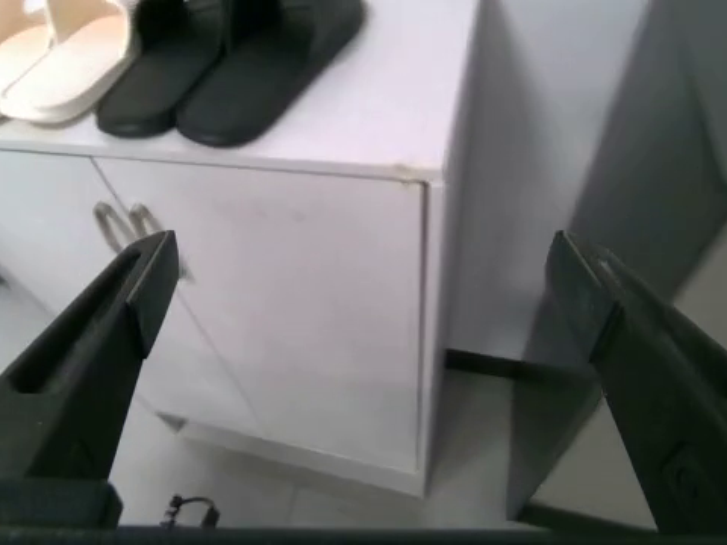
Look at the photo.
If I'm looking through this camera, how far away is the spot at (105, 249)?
The spot at (105, 249) sits about 563 mm away.
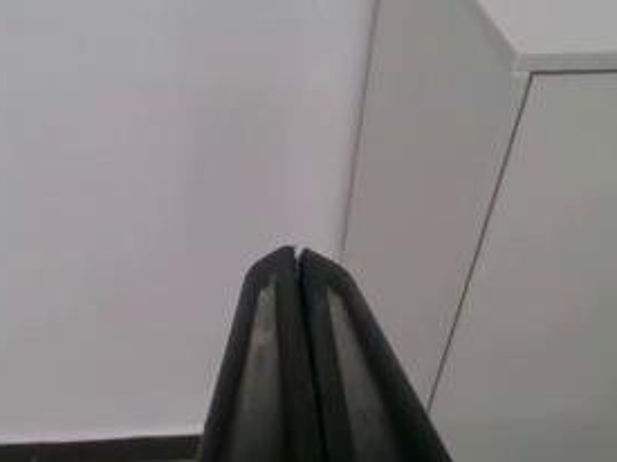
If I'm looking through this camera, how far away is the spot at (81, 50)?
The spot at (81, 50) sits about 668 mm away.
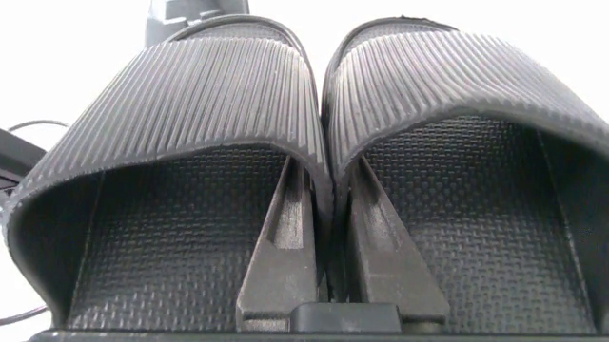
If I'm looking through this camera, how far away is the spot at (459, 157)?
The spot at (459, 157) sits about 118 mm away.
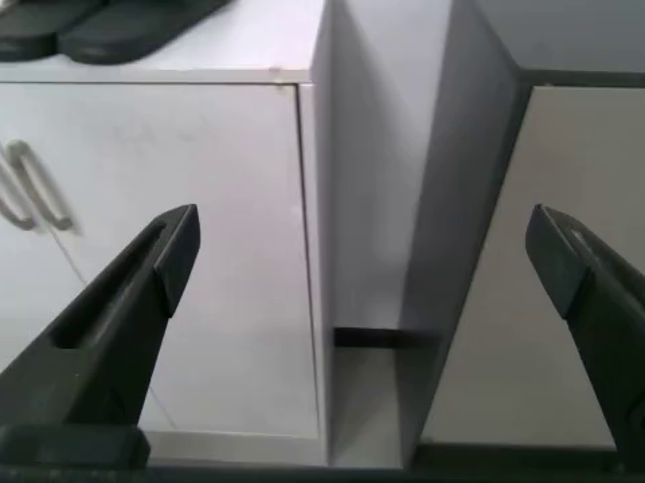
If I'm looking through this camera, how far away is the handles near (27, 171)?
The handles near (27, 171) sits about 456 mm away.
